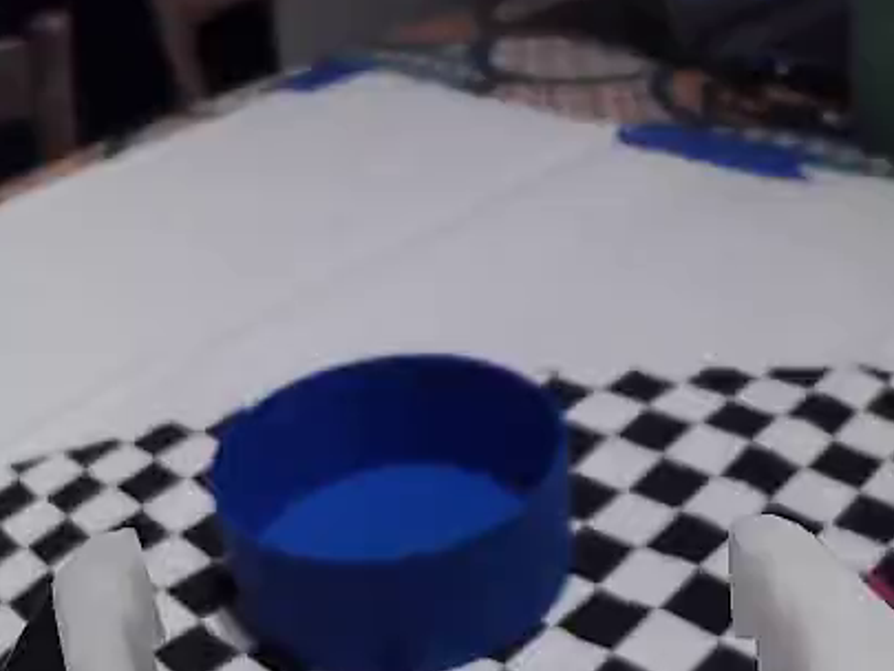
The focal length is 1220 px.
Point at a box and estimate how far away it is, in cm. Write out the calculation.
Pixel: (394, 528)
Opposite edges: (218, 531), (568, 502)
Size in pixels = sqrt((568 - 218)^2 + (531 - 502)^2) = 351 px
True size ≈ 9.4 cm
Depth = focal length * true size / size in pixels = 1220 * 9.4 / 351 = 32.7 cm
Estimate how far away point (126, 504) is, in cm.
36.7
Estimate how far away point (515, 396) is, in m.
0.36
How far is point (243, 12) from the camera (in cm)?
130.4
